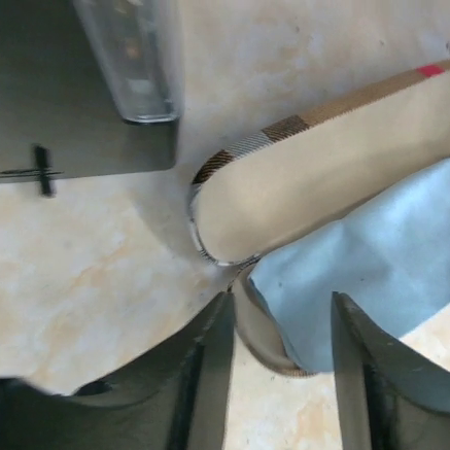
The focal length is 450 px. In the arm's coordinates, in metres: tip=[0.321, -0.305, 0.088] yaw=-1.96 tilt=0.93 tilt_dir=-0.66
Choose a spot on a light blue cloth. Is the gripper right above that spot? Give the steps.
Light blue cloth: at (418, 244)
Where the gripper would land: (245, 293)
Gap right in the image ≈ 0.077 m
Gap up in the image ≈ 0.022 m
Image right, in the arm's axes = (cos(yaw), sin(yaw)) = (cos(-1.96), sin(-1.96)) = (-0.379, -0.925)
Image up, in the arm's axes = (-sin(yaw), cos(yaw)) = (0.925, -0.379)
Move = gap right × image right + gap up × image up = 0.077 × (-0.379, -0.925) + 0.022 × (0.925, -0.379) = (-0.009, -0.080) m
Target = tip + move = (0.321, -0.305) + (-0.009, -0.080) = (0.312, -0.385) m
Length of the move = √((-0.009)² + (-0.080)²) = 0.081 m
Lined up (within 0.02 m)? 0.081 ≥ 0.02, so no
